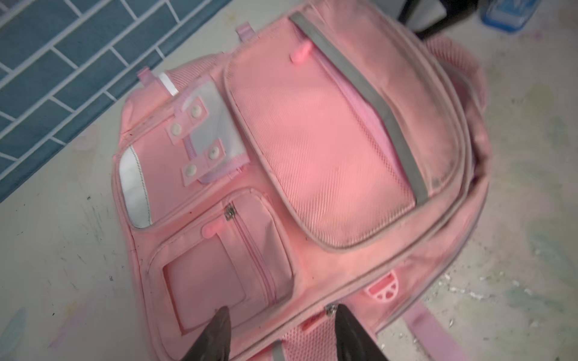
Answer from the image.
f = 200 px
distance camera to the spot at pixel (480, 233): 22.2 cm
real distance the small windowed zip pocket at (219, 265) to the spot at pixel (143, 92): 24.4 cm
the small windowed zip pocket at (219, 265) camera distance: 19.5 cm
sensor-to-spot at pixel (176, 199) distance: 22.3 cm
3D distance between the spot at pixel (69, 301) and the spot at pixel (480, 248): 52.3 cm
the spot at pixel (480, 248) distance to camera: 21.9 cm
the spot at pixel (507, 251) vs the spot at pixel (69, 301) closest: the spot at pixel (507, 251)
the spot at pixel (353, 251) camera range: 15.5 cm
